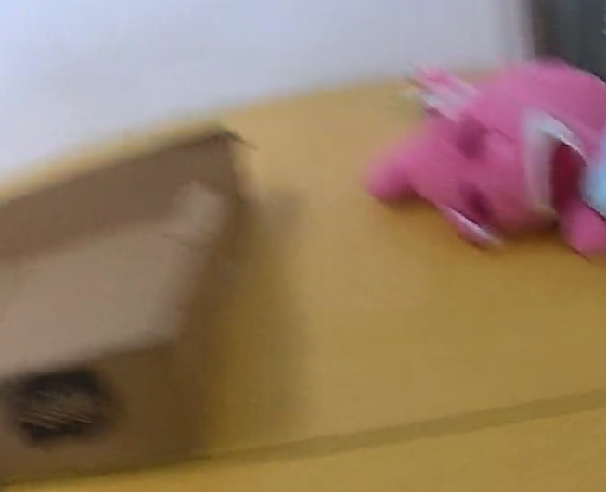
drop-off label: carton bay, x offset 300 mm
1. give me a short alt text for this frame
A blurry view of a cardboard box and a soft toy on a tabletop.
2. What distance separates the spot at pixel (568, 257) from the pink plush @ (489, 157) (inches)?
3.8
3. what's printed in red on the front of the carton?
The printed mark is black, not red.
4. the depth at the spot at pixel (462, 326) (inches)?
14.2
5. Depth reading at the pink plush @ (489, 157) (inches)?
16.4
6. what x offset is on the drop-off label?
300 mm
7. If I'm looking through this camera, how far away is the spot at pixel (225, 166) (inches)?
21.9
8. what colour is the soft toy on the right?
The soft toy is mostly pink.
